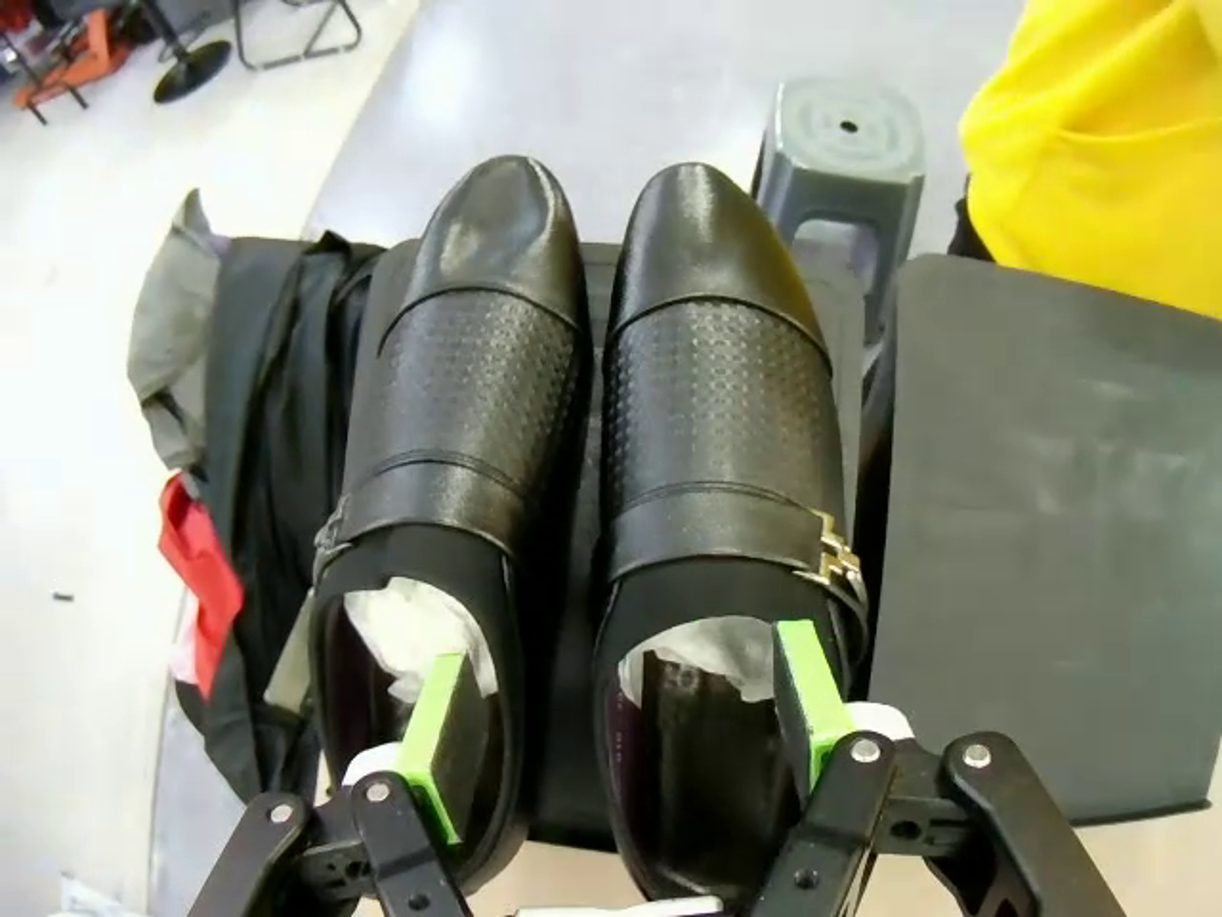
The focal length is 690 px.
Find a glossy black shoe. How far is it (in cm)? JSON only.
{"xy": [718, 409], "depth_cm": 20.4}
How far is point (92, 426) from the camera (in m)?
1.476
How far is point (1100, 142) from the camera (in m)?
0.336
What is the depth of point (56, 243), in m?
1.760
